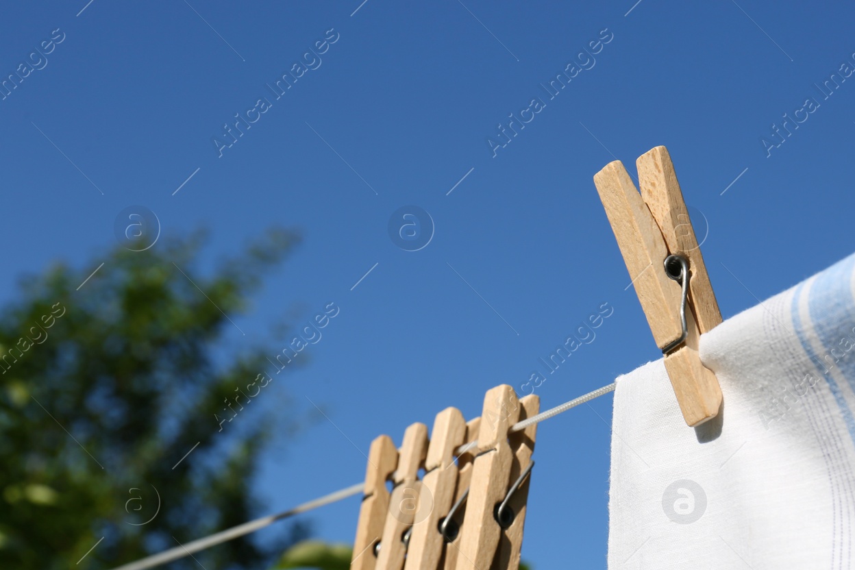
Let's figure out how wide the wooden clothespin @ 664,273 is.
about 1.7 cm

What does the clothespin metal spring @ 683,281 measure lengthwise?
about 2.3 cm

Can u tell how long the wooden clothespin @ 664,273 is
about 6.5 cm

Distance of the clothespin metal spring @ 683,281 from the lens?
about 30.6 cm

Kindly provide the distance between the clothespin metal spring @ 683,281 and the wooden clothespin @ 664,273.
about 0.5 cm

